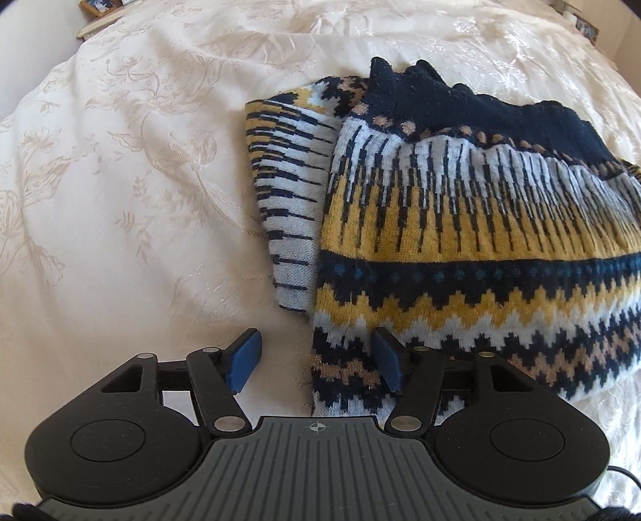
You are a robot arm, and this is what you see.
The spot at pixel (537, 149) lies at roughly 17 cm from the camera.
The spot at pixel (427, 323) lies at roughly 13 cm from the camera.
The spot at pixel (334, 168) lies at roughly 15 cm from the camera.
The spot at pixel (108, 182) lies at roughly 16 cm from the camera.
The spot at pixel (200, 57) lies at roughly 23 cm from the camera.
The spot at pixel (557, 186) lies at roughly 16 cm from the camera.
